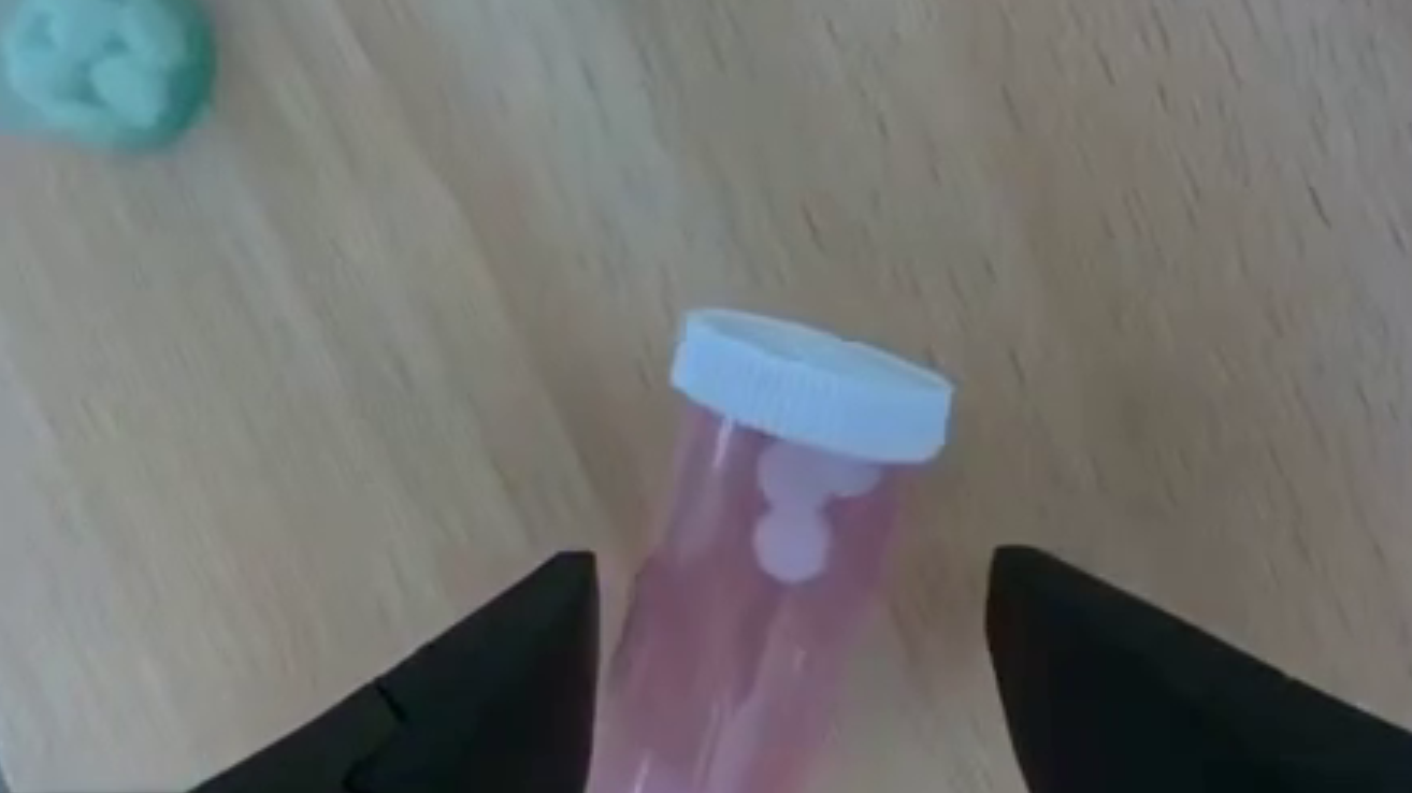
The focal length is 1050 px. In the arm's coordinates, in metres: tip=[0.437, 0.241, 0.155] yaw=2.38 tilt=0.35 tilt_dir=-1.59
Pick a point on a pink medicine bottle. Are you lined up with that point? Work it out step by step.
Pink medicine bottle: at (820, 417)
Where the gripper would land: (794, 598)
Offset right in the picture ~ 0.005 m
Offset up in the picture ~ 0.020 m
Picture right, in the arm's axes = (cos(yaw), sin(yaw)) = (cos(2.38), sin(2.38)) = (-0.724, 0.690)
Picture up, in the arm's axes = (-sin(yaw), cos(yaw)) = (-0.690, -0.724)
Move = offset right * picture right + offset up * picture up = 0.005 * (-0.724, 0.690) + 0.020 * (-0.690, -0.724) = (-0.017, -0.011) m
Target = tip + move = (0.437, 0.241) + (-0.017, -0.011) = (0.420, 0.230) m
Distance to move = sqrt((-0.017)**2 + (-0.011)**2) = 0.02025 m
Lined up (within 0.02 m)? 0.02025 >= 0.02, so no
